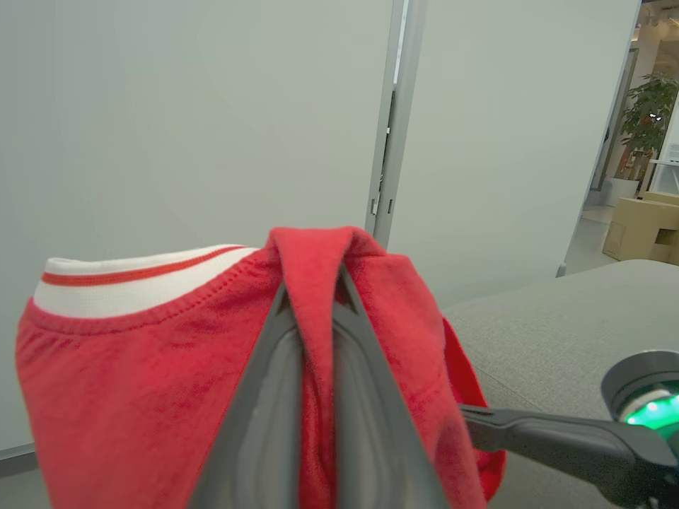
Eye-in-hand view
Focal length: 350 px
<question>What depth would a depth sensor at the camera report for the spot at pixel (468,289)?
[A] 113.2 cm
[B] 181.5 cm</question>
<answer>[A] 113.2 cm</answer>
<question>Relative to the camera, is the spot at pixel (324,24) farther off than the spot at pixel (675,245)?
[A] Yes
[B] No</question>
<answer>[B] No</answer>
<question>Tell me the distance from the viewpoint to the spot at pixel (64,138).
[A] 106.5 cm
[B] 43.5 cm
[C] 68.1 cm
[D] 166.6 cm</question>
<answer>[B] 43.5 cm</answer>
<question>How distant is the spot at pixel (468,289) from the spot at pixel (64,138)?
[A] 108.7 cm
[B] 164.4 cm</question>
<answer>[A] 108.7 cm</answer>
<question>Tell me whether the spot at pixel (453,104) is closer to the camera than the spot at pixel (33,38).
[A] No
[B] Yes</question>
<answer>[A] No</answer>
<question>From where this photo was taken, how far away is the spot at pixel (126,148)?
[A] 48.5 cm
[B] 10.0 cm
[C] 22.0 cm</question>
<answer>[A] 48.5 cm</answer>
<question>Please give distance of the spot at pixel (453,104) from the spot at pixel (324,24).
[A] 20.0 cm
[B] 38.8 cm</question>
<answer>[B] 38.8 cm</answer>
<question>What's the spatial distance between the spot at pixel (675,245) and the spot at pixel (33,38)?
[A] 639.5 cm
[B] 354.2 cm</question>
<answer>[B] 354.2 cm</answer>
